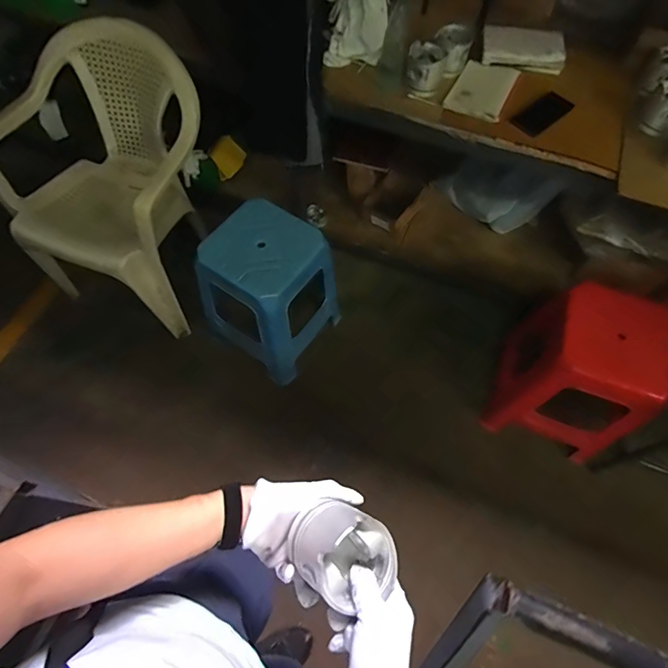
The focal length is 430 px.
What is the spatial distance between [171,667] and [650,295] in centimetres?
147.0

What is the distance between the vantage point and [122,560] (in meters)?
0.405

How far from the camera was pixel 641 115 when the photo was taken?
39.78 inches

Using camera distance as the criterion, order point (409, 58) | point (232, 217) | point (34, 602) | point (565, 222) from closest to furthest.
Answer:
point (34, 602) < point (409, 58) < point (232, 217) < point (565, 222)

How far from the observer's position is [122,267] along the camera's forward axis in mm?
1185

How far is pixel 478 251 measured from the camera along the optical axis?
1.462m

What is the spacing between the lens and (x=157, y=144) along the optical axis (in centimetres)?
120.3

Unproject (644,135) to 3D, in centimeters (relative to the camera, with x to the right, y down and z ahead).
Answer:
(73.9, -47.3, 101.7)

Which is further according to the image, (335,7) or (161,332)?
(161,332)

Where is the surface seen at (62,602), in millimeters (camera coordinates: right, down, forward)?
(-242, 239, 381)

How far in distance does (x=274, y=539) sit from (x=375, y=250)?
1.154 meters

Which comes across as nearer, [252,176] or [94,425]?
[94,425]

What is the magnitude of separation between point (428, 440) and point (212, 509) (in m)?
1.073

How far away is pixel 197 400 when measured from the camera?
139.1 centimetres

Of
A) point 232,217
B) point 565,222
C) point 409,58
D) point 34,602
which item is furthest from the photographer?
point 565,222

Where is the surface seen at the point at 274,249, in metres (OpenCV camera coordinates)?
(-0.160, -0.227, 1.155)

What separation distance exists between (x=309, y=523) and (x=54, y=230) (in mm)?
1278

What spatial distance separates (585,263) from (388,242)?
0.625 meters

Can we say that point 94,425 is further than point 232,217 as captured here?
Yes

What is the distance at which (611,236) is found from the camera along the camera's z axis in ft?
3.883

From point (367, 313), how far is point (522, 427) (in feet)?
2.070

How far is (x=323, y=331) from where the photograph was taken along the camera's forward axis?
58.37 inches

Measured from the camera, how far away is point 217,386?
140.2 cm
